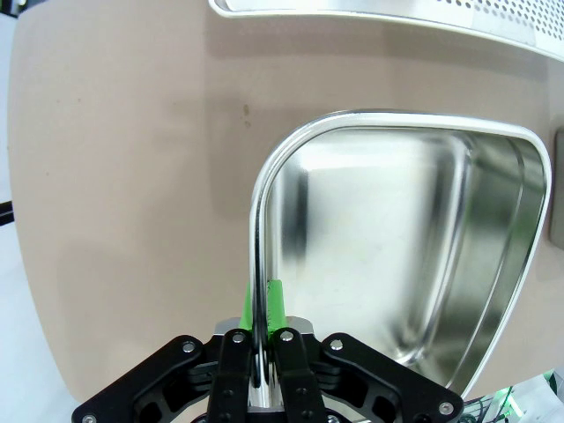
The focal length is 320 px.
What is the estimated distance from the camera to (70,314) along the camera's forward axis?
352 millimetres

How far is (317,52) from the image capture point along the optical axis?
0.286m

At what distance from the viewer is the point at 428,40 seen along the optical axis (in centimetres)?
28.1

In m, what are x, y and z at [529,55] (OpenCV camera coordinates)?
(0.314, -0.204, 0.280)

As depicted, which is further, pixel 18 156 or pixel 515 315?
pixel 515 315

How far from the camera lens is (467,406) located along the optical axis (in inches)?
23.69

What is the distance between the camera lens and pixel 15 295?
65.5 centimetres

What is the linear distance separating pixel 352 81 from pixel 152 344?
0.384m

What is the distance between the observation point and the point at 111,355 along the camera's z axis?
1.205ft

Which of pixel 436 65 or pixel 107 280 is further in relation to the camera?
pixel 107 280

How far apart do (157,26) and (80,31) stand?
0.101 metres

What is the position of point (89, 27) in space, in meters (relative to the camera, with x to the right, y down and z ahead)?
(-0.217, -0.212, 0.269)

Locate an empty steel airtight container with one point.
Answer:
[397,256]

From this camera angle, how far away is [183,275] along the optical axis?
0.339m

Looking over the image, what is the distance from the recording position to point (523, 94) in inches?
11.53

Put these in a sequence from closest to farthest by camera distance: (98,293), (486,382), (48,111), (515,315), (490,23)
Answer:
(490,23), (48,111), (98,293), (515,315), (486,382)

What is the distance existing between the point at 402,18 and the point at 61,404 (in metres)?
1.229

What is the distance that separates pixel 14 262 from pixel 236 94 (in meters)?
0.850
